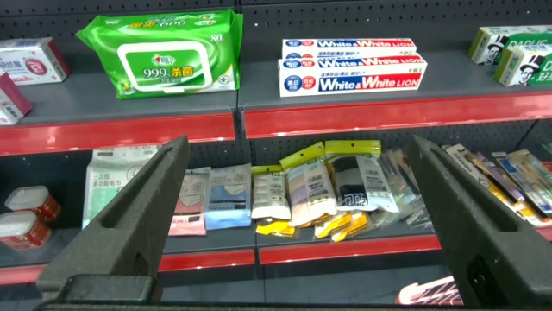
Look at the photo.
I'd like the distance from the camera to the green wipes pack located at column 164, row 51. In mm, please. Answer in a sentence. From the lens, the green wipes pack located at column 164, row 51 is about 363 mm away.
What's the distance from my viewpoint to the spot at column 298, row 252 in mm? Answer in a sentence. The distance between the camera and the spot at column 298, row 252 comes out to 680 mm.
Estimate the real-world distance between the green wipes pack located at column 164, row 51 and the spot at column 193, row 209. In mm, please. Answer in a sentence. distance from the green wipes pack located at column 164, row 51 to the spot at column 193, row 209 is roughly 441 mm
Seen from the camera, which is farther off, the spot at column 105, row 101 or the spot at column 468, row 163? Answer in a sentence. Between the spot at column 105, row 101 and the spot at column 468, row 163, the object deeper in the scene is the spot at column 468, row 163.
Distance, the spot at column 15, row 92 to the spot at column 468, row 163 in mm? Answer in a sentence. Taking depth into account, the spot at column 15, row 92 and the spot at column 468, row 163 are 986 mm apart.
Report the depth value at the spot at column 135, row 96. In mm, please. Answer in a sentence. The depth at the spot at column 135, row 96 is 414 mm.
